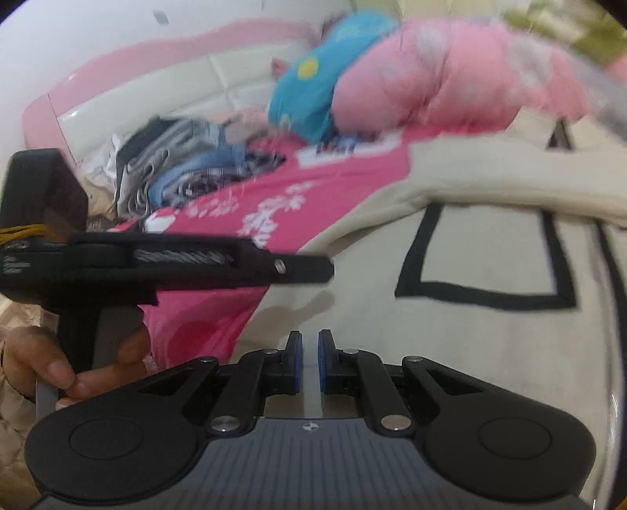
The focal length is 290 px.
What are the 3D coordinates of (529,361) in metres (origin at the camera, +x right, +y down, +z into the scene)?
(0.105, 0.044, 0.107)

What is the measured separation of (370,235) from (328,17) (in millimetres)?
2112

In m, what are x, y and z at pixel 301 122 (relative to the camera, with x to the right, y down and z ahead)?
(-0.020, -0.306, 0.556)

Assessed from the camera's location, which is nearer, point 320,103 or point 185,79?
point 320,103

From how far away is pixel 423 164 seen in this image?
34.1 cm

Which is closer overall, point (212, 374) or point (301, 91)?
point (212, 374)

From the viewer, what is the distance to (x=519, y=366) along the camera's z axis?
0.353ft

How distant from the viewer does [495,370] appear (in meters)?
0.11

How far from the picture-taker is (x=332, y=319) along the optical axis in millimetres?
178

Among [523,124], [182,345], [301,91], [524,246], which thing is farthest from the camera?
[301,91]

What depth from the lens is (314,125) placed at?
0.55 meters

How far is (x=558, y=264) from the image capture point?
5.76 inches

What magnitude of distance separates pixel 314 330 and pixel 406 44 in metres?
0.56

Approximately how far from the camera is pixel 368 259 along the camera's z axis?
8.66 inches

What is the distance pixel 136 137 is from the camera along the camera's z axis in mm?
540

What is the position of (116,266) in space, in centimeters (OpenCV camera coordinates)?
(-8.4, -0.1, 10.6)

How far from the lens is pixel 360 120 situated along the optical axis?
19.75 inches

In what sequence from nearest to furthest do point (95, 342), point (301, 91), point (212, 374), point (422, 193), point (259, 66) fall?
1. point (212, 374)
2. point (95, 342)
3. point (422, 193)
4. point (301, 91)
5. point (259, 66)

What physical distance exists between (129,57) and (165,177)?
74.6cm

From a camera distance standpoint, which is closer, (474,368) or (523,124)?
(474,368)

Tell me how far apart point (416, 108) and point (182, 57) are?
0.99 metres

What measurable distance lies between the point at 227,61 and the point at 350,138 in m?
0.92

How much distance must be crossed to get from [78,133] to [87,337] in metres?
0.95
